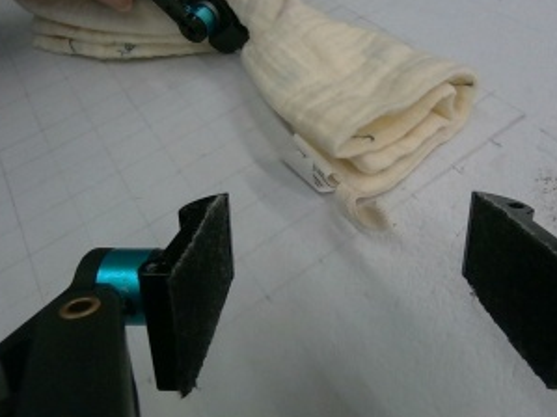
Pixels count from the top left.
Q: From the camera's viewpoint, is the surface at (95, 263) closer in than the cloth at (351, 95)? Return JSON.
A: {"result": true}
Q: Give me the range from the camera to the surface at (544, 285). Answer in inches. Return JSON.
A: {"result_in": 2.8}
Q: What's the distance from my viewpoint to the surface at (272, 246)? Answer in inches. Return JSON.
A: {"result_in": 6.3}
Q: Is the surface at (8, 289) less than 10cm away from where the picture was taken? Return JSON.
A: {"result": false}
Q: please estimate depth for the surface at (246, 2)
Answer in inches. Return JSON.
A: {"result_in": 8.1}
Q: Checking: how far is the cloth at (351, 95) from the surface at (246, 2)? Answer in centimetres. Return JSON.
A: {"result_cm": 8.0}
